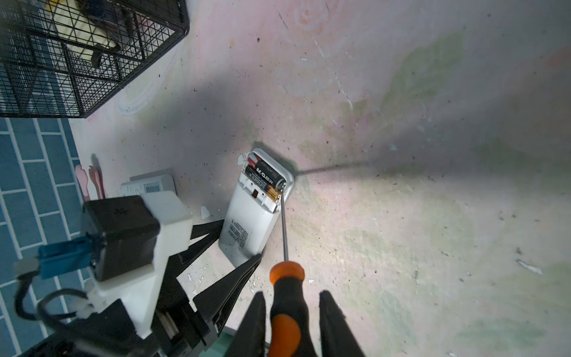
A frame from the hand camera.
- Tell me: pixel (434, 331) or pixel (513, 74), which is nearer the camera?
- pixel (513, 74)
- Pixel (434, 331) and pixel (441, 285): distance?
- 37 mm
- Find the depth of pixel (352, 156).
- 157 mm
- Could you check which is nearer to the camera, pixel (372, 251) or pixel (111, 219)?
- pixel (111, 219)
